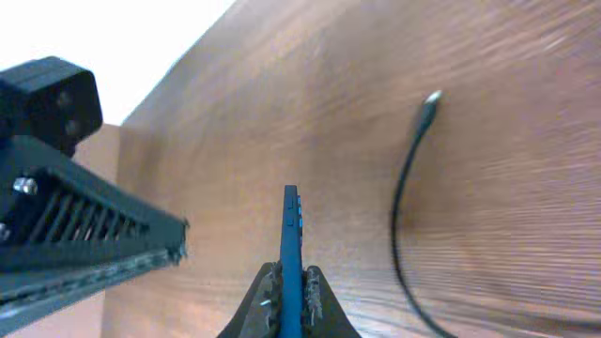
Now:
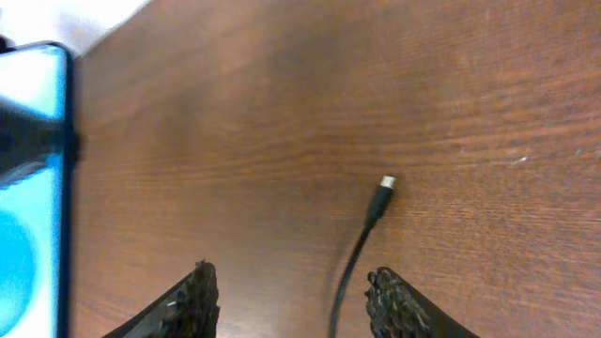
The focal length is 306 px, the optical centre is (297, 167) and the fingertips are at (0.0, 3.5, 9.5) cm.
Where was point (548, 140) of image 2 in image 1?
[578, 20]
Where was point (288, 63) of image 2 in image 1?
[337, 31]
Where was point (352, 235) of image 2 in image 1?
[403, 154]
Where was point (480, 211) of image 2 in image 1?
[520, 99]
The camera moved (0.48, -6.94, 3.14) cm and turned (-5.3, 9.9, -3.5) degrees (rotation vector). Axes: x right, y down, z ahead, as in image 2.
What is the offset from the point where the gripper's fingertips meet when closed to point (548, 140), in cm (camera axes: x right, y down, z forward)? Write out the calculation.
Match in image 1: (578, 20)
Lens distortion: small
Corrected for the turn = (578, 20) rotated by (5.3, -9.9, 3.5) degrees = (511, 21)
Disparity in y = 21 - 140 = -119 px
Pixels from centre = 21 - 167 = -146 px
Depth = (focal length · move down - pixels from centre · move ahead) / disparity = (306 · (-6.94) - (-146) · 3.14) / (-119) = (-2123.64 - (-458.44)) / (-119) = -1665.2 / (-119) = 14.0 cm
Right of the camera ≈ 11.7 cm
Down from the camera ≈ -1.3 cm
Offset = (right, down, depth) - fingertips = (11.7, -1.3, 14.0) - (0.0, 3.5, 9.5) = (11.7, -4.8, 4.5) cm
Would the fingertips close on that exact spot? no
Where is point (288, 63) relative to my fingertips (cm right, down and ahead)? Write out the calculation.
Match in image 1: (337, 31)
Lens distortion: small
Corrected for the turn = (337, 31) rotated by (5.3, -9.9, 3.5) degrees = (294, -2)
Disparity in y = -2 - 63 = -65 px
Pixels from centre = -2 - 167 = -169 px
Depth = (focal length · move down - pixels from centre · move ahead) / disparity = (306 · (-6.94) - (-169) · 3.14) / (-65) = (-2123.64 - (-530.66)) / (-65) = -1592.98 / (-65) = 24.5 cm
Right of the camera = (x - centre x) · depth / focal length = (288 - 297) · 24.5 / 306 = -0.7 cm
Down from the camera = (y - centre y) · depth / focal length = (63 - 167) · 24.5 / 306 = -8.3 cm
Offset = (right, down, depth) - fingertips = (-0.7, -8.3, 24.5) - (0.0, 3.5, 9.5) = (-0.7, -11.8, 15.0) cm
Would the fingertips close on that exact spot? no
